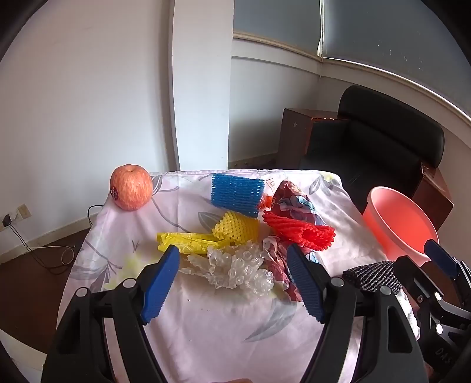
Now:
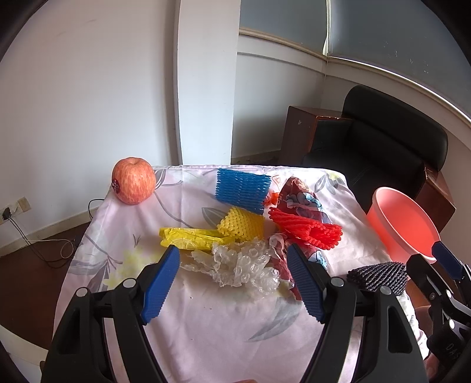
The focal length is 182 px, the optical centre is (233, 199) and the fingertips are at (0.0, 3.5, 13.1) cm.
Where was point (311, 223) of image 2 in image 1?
[303, 225]
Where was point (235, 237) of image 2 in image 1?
[230, 240]
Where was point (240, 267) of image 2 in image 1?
[234, 270]
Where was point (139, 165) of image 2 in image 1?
[137, 172]
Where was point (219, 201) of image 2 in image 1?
[214, 205]
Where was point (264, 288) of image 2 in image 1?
[258, 289]
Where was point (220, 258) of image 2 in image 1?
[215, 261]
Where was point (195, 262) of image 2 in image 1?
[192, 266]
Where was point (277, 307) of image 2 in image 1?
[272, 308]
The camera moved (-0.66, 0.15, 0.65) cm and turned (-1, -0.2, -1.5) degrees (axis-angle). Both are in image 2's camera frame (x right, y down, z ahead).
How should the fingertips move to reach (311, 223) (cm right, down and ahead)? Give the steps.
In image 1: (303, 225)
Lens distortion: small
Without the rotation = (303, 225) rotated by (1, 0.2, 1.5) degrees = (303, 224)
Disparity in x = 303 − 311 = -8 px, too small to triangulate
Depth ≈ 16.6 cm
Right of the camera ≈ 7.6 cm
Down from the camera ≈ 2.3 cm
From the fingertips = (right, down, depth) − fingertips = (7.6, 2.3, 16.6) − (0.0, 3.5, 13.1) = (7.6, -1.2, 3.5) cm
If I closed now, would that point be between the fingertips? no
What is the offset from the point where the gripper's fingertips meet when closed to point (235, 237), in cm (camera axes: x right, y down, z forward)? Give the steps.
In image 1: (230, 240)
Lens distortion: small
Without the rotation = (230, 240) rotated by (1, 0.2, 1.5) degrees = (230, 237)
Disparity in x = 230 − 235 = -5 px, too small to triangulate
Depth ≈ 21.2 cm
Right of the camera = (x − centre x) × depth ÷ focal length = (235 − 233) × 21.2 ÷ 182 = 0.2 cm
Down from the camera = (y − centre y) × depth ÷ focal length = (237 − 199) × 21.2 ÷ 182 = 4.4 cm
From the fingertips = (right, down, depth) − fingertips = (0.2, 4.4, 21.2) − (0.0, 3.5, 13.1) = (0.2, 0.9, 8.1) cm
If I closed now, would that point be between the fingertips? no
